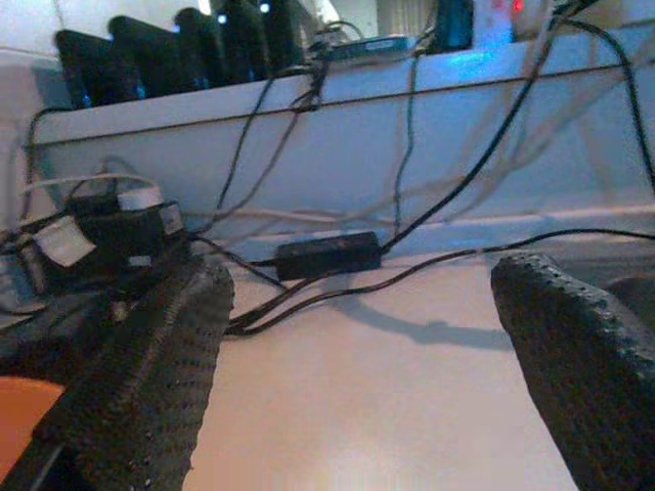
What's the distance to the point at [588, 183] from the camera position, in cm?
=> The z-distance from the camera to the point at [588, 183] is 48.3cm.
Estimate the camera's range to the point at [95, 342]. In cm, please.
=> From the lens, the point at [95, 342] is about 32.7cm away.
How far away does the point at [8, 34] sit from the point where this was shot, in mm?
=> The distance from the camera to the point at [8, 34] is 573mm.
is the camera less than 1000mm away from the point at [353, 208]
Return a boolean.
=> true
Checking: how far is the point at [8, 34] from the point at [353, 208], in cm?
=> A string stretched from the point at [8, 34] to the point at [353, 208] would measure 54.1cm.
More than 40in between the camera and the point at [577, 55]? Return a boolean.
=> false
